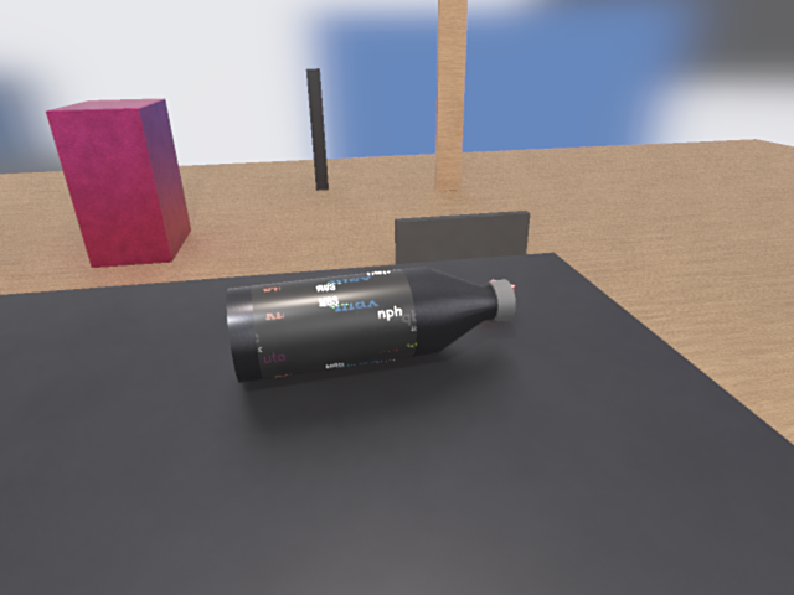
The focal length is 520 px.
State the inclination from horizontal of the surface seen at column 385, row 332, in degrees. ~82 deg.
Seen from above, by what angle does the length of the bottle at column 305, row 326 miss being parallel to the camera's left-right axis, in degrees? ~14 deg.
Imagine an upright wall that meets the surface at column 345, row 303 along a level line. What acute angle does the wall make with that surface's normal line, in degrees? ~40 deg.
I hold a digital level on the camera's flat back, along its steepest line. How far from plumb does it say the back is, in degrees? ~26 deg.
